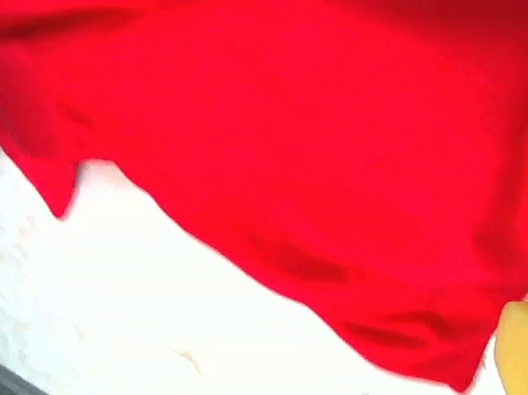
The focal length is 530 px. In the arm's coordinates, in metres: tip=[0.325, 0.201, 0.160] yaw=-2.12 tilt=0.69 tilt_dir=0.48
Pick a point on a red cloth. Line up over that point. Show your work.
Red cloth: at (364, 12)
Spot straight below the gripper: (445, 184)
Gap right in the image ~ -0.021 m
Gap up in the image ~ 0.067 m
Image right, in the arm's axes = (cos(yaw), sin(yaw)) = (cos(-2.12), sin(-2.12)) = (-0.522, -0.853)
Image up, in the arm's axes = (-sin(yaw), cos(yaw)) = (0.853, -0.522)
Move = gap right * image right + gap up * image up = -0.021 * (-0.522, -0.853) + 0.067 * (0.853, -0.522) = (0.068, -0.017) m
Target = tip + move = (0.325, 0.201) + (0.068, -0.017) = (0.393, 0.184) m
Length of the move = sqrt(0.068**2 + (-0.017)**2) = 0.070 m
Lined up before the move (within 0.02 m)? 0.070 >= 0.02, so no
